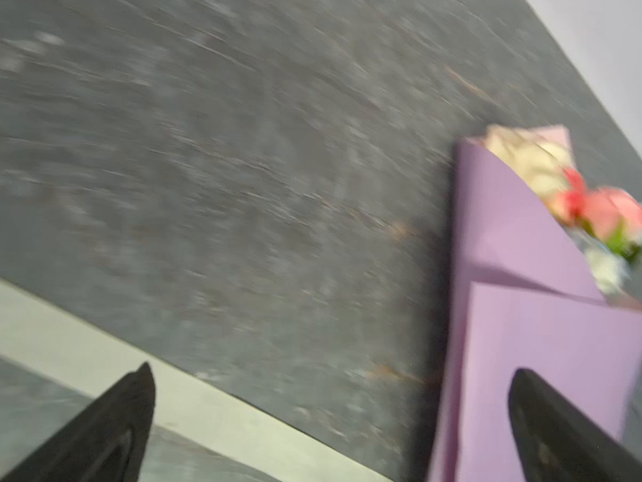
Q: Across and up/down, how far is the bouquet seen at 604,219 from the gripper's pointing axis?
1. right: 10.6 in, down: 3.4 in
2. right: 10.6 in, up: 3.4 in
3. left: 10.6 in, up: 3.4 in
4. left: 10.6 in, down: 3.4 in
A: 1
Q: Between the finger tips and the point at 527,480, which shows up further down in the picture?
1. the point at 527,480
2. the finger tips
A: 1
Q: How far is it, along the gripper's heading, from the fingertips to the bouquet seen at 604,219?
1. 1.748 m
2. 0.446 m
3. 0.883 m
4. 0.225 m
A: 4
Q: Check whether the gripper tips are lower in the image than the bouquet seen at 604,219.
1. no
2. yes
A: 2
